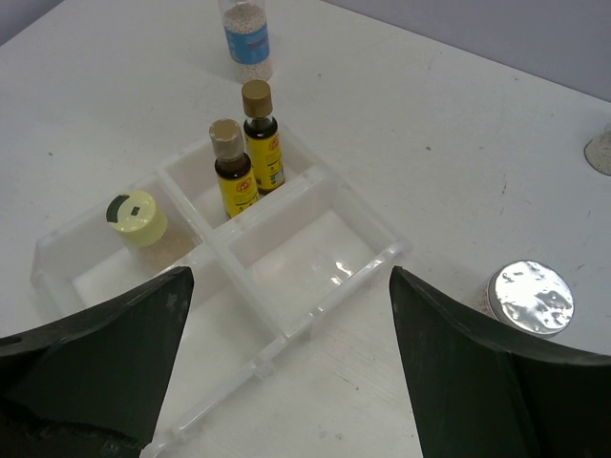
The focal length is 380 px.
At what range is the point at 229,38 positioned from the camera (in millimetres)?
512

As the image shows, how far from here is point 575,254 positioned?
444 millimetres

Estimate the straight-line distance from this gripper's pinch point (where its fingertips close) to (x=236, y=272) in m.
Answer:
0.208

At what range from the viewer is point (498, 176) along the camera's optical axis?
494 millimetres

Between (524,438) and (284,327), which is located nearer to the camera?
(524,438)

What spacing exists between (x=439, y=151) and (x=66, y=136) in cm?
53.3

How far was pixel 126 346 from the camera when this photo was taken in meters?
0.096

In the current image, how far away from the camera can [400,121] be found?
53.8 centimetres

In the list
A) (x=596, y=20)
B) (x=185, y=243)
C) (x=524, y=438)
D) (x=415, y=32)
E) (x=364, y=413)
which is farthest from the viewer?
(x=415, y=32)

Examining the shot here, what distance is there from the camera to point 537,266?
0.913 feet

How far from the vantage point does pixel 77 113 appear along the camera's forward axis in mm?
557

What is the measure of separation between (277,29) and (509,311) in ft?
1.910

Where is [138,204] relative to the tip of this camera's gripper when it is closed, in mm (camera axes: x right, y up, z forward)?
(-153, 45, 206)

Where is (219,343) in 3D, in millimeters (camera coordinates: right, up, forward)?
(-93, -117, 400)

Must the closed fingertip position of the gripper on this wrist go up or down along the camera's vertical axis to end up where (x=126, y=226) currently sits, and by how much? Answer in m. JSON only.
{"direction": "up", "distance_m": 0.024}

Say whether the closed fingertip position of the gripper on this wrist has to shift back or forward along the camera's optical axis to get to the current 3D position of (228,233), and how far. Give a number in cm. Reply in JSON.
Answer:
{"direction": "forward", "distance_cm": 22.0}

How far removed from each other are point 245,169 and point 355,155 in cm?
19.8

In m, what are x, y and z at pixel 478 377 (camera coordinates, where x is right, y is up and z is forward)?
(0.035, -0.029, 0.075)

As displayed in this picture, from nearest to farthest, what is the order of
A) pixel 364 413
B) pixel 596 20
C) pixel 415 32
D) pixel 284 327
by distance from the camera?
1. pixel 284 327
2. pixel 364 413
3. pixel 596 20
4. pixel 415 32

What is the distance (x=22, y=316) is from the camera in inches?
16.52

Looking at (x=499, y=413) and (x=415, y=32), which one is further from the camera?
(x=415, y=32)

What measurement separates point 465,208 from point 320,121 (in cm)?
23.3

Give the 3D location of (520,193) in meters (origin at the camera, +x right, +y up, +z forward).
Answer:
(0.279, 0.054, 0.482)

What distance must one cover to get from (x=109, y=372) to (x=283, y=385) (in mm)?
321

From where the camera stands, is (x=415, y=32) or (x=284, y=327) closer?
(x=284, y=327)

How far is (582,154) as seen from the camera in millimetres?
508

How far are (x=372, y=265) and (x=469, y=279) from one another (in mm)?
147
